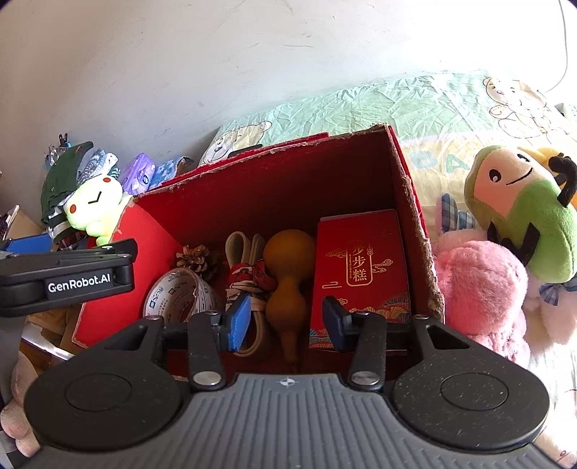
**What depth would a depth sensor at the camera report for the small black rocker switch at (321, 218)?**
I can't see the small black rocker switch here.

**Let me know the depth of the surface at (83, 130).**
about 66.4 cm

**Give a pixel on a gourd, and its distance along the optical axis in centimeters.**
(287, 274), 25.2 cm

